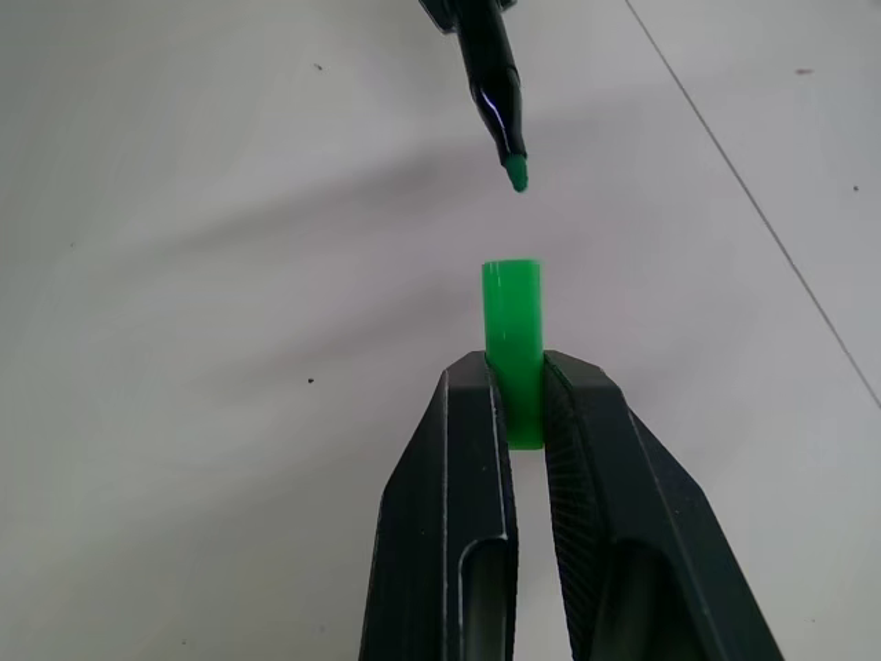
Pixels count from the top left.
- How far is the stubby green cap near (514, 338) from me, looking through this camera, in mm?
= 94
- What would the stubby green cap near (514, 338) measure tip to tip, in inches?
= 1.3
